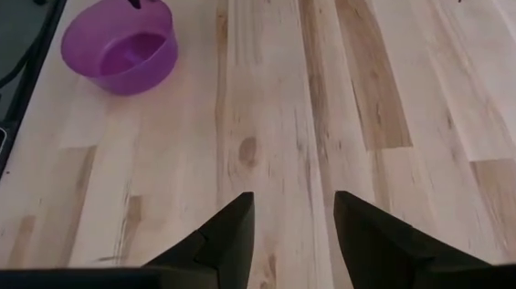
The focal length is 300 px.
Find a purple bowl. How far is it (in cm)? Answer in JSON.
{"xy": [120, 45], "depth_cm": 36.2}
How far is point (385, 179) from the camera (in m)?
0.27
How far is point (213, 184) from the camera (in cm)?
27.7
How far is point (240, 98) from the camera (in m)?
0.32
